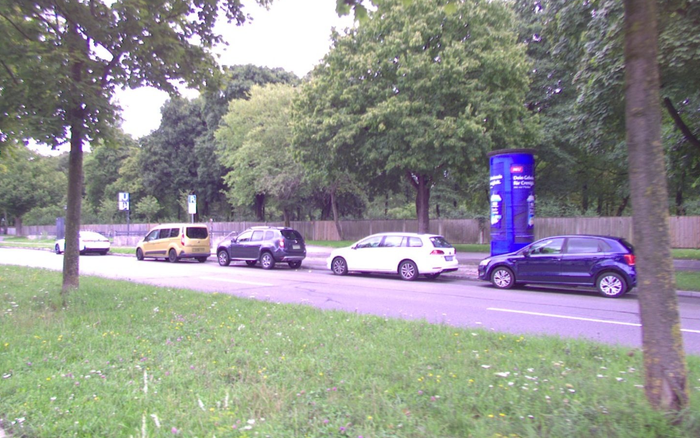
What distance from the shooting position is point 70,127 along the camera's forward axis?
7.42 meters

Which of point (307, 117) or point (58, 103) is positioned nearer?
point (58, 103)

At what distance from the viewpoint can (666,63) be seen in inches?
118

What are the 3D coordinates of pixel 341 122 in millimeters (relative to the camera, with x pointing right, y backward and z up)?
(-386, -21260, 4111)

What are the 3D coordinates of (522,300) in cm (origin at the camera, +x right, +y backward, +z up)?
(379, -1113, -175)

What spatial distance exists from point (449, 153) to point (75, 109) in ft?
50.9

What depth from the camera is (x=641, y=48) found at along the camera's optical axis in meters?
3.09

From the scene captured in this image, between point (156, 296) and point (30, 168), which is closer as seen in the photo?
point (156, 296)

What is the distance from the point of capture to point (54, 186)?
5792 cm

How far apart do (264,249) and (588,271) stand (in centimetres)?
1127

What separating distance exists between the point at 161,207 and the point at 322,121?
51775mm

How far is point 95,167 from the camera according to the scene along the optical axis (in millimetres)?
72857

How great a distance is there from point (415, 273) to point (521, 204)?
14.3ft

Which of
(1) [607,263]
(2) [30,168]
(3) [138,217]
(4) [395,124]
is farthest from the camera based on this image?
(3) [138,217]

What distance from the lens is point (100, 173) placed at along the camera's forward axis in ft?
241

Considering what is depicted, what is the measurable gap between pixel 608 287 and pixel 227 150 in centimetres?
3670

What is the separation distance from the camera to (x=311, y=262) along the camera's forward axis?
23.2 metres

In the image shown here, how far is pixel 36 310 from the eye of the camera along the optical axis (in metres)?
7.14

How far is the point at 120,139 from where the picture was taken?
9.33m

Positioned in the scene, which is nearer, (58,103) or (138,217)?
(58,103)

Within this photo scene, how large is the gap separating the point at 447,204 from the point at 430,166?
38305 millimetres

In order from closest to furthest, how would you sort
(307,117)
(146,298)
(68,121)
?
(68,121) < (146,298) < (307,117)

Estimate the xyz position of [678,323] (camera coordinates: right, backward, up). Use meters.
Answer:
(5.31, -8.38, -1.65)
